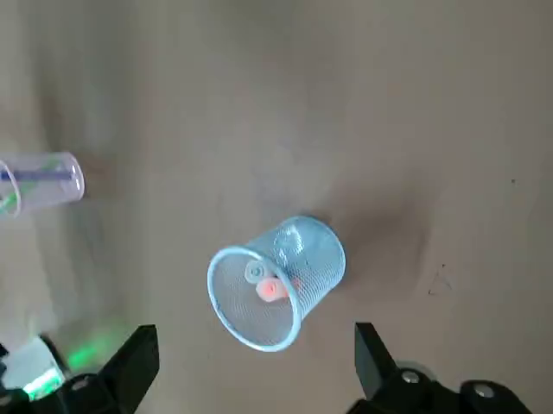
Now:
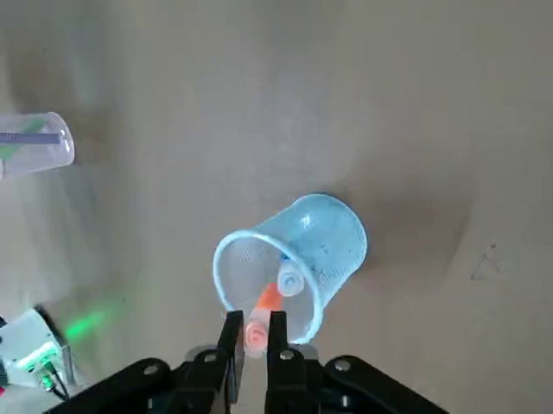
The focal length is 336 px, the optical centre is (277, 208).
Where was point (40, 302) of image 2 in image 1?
[44, 331]
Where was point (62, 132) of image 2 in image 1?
[73, 169]
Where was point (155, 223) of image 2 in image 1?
[157, 251]
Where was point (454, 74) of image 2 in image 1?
[402, 122]
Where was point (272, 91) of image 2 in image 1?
[258, 135]
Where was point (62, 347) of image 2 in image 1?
[64, 374]
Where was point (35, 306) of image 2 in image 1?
[41, 335]
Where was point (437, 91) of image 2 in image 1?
[390, 135]
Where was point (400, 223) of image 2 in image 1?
[369, 246]
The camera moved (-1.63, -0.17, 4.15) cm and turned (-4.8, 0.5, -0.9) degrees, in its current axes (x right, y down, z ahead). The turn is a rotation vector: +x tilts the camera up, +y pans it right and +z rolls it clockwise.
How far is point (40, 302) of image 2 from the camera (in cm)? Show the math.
In image 1: (44, 331)
Lens distortion: small
Without the rotation = (44, 331) rotated by (4.8, -0.5, 0.9) degrees = (44, 297)
Parallax in y = 297 − 302 = -5 px, too small to triangulate
Estimated depth ≈ 84.6 cm
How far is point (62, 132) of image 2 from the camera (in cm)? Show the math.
In image 1: (73, 169)
Lens distortion: small
Without the rotation = (73, 169) rotated by (4.8, -0.5, 0.9) degrees = (67, 137)
Parallax in x = 67 − 62 = 5 px, too small to triangulate
Estimated depth ≈ 48.9 cm
